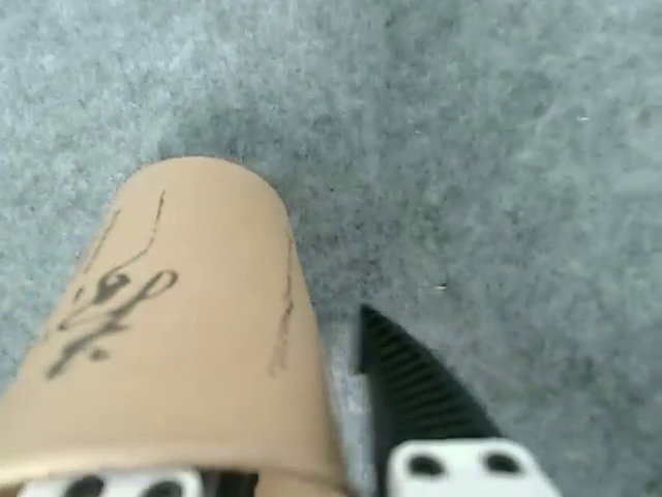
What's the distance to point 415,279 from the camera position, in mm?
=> around 162 millimetres
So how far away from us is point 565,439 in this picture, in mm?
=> around 159 millimetres
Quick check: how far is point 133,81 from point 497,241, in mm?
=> around 141 millimetres
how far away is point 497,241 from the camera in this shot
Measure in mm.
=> around 158 millimetres
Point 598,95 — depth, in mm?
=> around 152 millimetres
